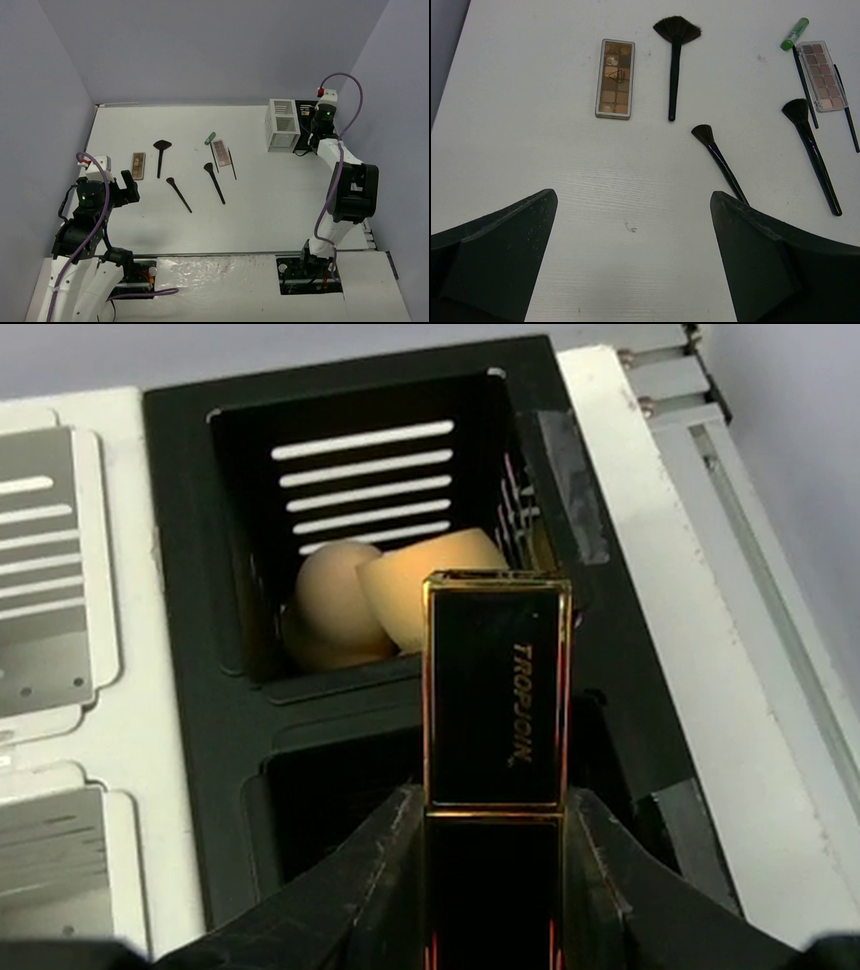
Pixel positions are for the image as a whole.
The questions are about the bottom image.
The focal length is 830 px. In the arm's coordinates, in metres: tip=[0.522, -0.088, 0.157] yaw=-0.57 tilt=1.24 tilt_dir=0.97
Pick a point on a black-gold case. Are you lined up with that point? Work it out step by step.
Black-gold case: pixel (496, 757)
Spot straight below the gripper: (492, 806)
Error right in the picture ~ 0.000 m
Error up in the picture ~ 0.002 m
Picture right, in the arm's axes = (cos(yaw), sin(yaw)) = (cos(-0.57), sin(-0.57)) = (0.842, -0.540)
Picture up, in the arm's axes = (-sin(yaw), cos(yaw)) = (0.540, 0.842)
Move = error right * picture right + error up * picture up = 0.000 * (0.842, -0.540) + 0.002 * (0.540, 0.842) = (0.001, 0.002) m
New position = tip + move = (0.522, -0.088) + (0.001, 0.002) = (0.523, -0.086) m
Distance to move = sqrt(0.001**2 + 0.002**2) = 0.002 m
Lined up (within 0.02 m)? 0.002 < 0.02, so yes
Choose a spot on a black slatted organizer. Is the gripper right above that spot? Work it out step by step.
Black slatted organizer: pixel (226, 631)
Spot straight below the gripper: (492, 806)
Error right in the picture ~ -0.057 m
Error up in the picture ~ 0.044 m
Picture right, in the arm's axes = (cos(yaw), sin(yaw)) = (cos(-0.57), sin(-0.57)) = (0.842, -0.540)
Picture up, in the arm's axes = (-sin(yaw), cos(yaw)) = (0.540, 0.842)
Move = error right * picture right + error up * picture up = -0.057 * (0.842, -0.540) + 0.044 * (0.540, 0.842) = (-0.024, 0.068) m
New position = tip + move = (0.522, -0.088) + (-0.024, 0.068) = (0.498, -0.020) m
Distance to move = sqrt((-0.024)**2 + 0.068**2) = 0.072 m
Lined up (within 0.02 m)? 0.072 >= 0.02, so no
